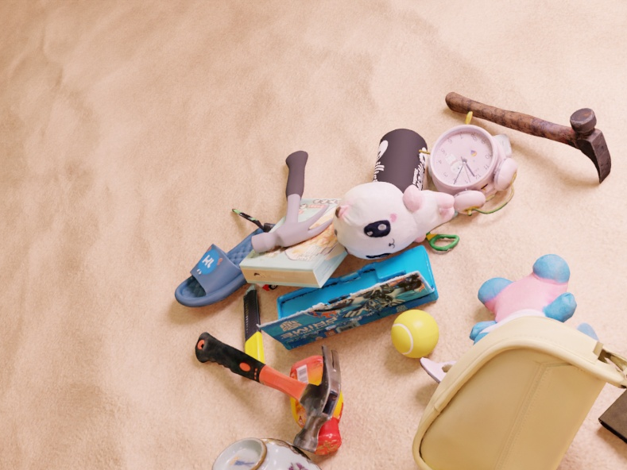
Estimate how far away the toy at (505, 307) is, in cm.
91.9
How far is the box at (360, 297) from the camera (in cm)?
104.9
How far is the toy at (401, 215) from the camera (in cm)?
106.1
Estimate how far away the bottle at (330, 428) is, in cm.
99.8
